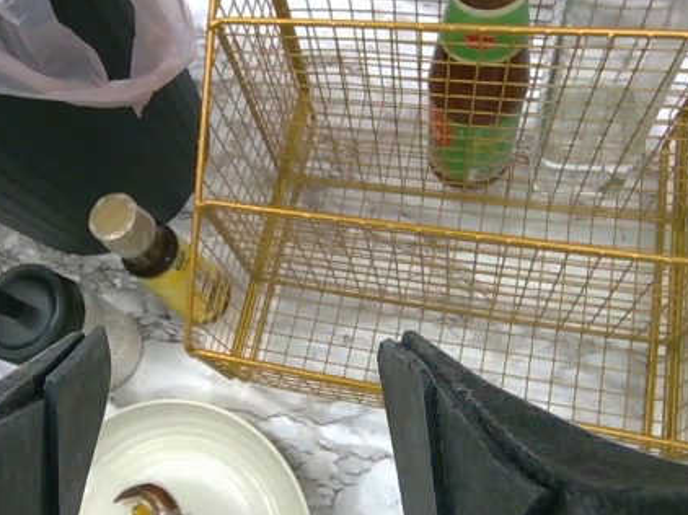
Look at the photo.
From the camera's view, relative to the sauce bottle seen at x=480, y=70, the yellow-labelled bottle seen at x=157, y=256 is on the left.
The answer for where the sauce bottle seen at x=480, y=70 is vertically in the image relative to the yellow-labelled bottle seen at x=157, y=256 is up.
